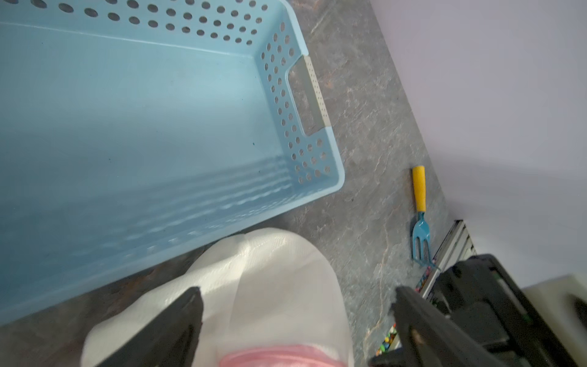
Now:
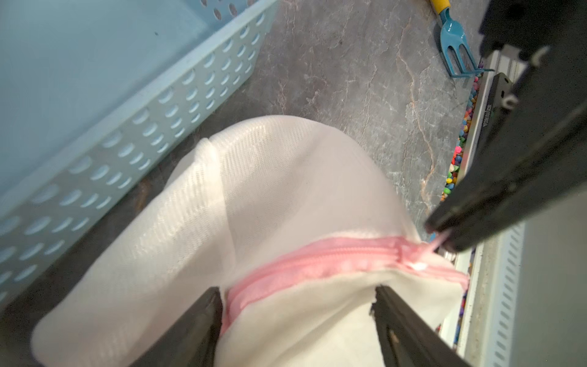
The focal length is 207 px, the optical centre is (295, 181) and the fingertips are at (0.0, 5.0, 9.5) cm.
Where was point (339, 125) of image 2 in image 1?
[329, 256]
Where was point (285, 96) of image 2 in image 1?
[305, 217]
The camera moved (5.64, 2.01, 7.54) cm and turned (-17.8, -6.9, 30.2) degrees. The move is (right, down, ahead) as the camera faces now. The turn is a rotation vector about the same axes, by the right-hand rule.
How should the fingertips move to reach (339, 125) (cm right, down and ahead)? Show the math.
In image 1: (329, 256)
Lens distortion: small, but non-square pixels can throw off triangulation
Estimated depth ≈ 22.2 cm
Right of the camera ≈ 4.7 cm
Down from the camera ≈ -5.5 cm
Offset = (right, down, depth) − fingertips = (4.7, -5.5, 22.2) − (0.0, 5.0, 9.5) = (4.7, -10.5, 12.7) cm
If I closed now, would that point be between the fingertips? no
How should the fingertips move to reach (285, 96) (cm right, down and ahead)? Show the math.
In image 1: (305, 217)
Lens distortion: small
Corrected for the turn = (305, 217) rotated by (17.8, 6.9, -30.2) degrees = (330, 138)
Parallax in x = 330 − 285 = 45 px
Pixels from centre = 330 − 295 = 35 px
Depth = (focal length × move right − pixels from centre × move ahead) ÷ parallax = (207 × 5.64 − 35 × 7.54) ÷ 45 = (1167.48 − 263.9) ÷ 45 = 903.58 ÷ 45 = 20.1 cm
Right of the camera ≈ -1.0 cm
Down from the camera ≈ -7.7 cm
Offset = (right, down, depth) − fingertips = (-1.0, -7.7, 20.1) − (0.0, 5.0, 9.5) = (-1.0, -12.7, 10.6) cm
If I closed now, would that point be between the fingertips? no
